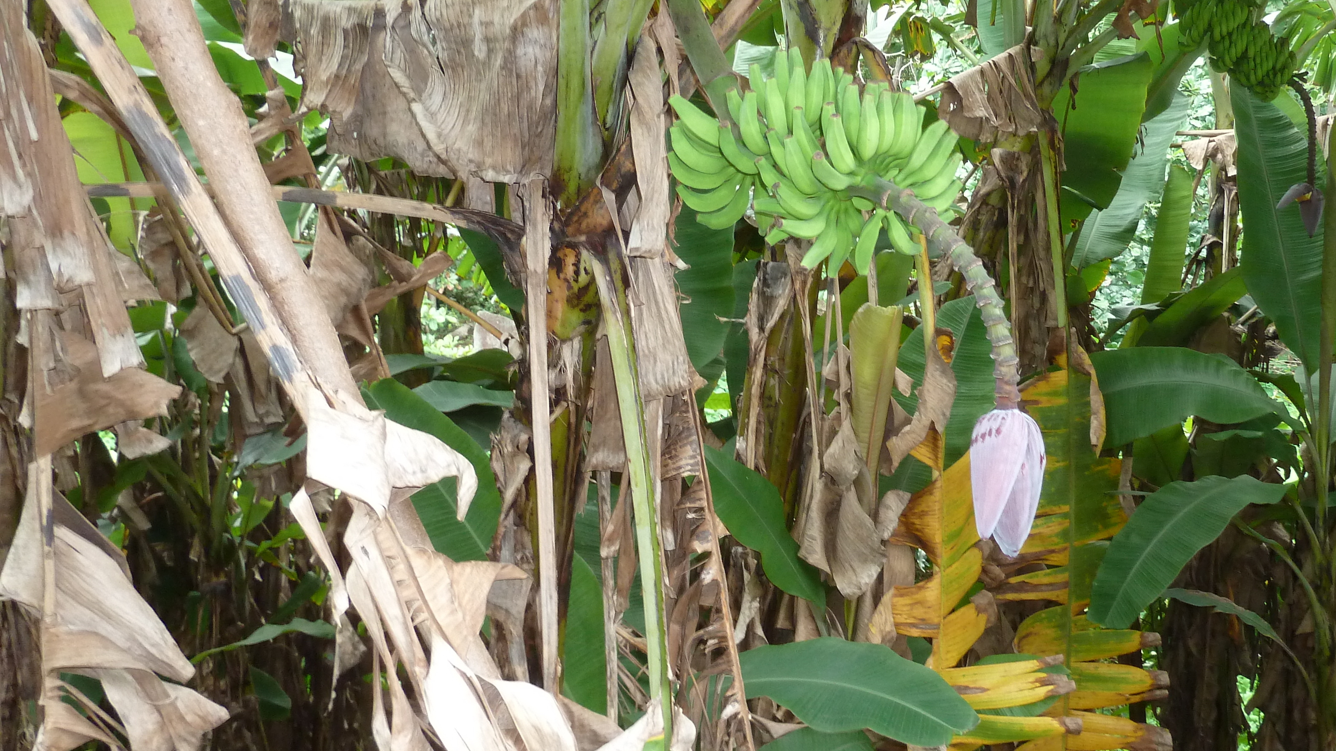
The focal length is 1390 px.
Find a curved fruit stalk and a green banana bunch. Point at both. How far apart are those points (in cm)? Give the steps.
Curved fruit stalk: pixel (1007, 421), depth ≈ 182.4 cm
Green banana bunch: pixel (814, 161), depth ≈ 196.9 cm
Gap in the image plane ≈ 44.3 cm
Depth gap = 196.9 − 182.4 = 14.5 cm
Total distance = √(gap in the image plane² + depth gap²) = √(44.3² + 14.5²) = 46.6 cm
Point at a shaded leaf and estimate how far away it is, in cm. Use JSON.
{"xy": [858, 690], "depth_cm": 253.1}
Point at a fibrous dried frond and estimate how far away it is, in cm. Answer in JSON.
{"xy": [426, 73], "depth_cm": 189.3}
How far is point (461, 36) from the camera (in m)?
1.878
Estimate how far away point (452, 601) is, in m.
1.607
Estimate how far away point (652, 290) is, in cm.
203.4
